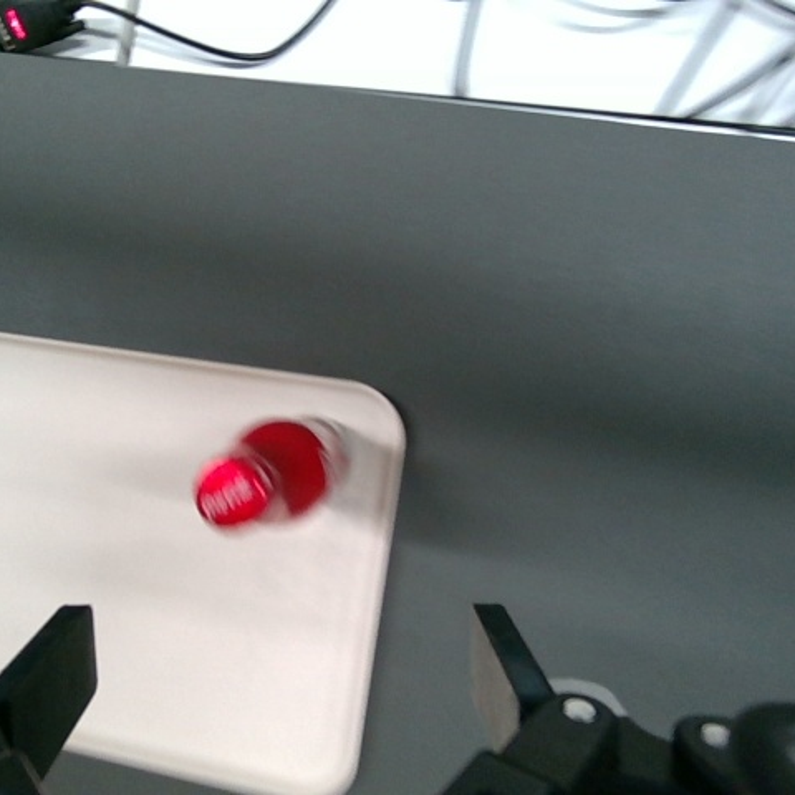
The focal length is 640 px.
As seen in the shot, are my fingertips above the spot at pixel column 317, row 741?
yes
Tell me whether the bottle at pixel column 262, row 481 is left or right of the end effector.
left
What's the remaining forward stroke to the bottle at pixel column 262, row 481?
10.0 cm
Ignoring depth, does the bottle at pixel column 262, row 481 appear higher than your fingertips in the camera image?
yes
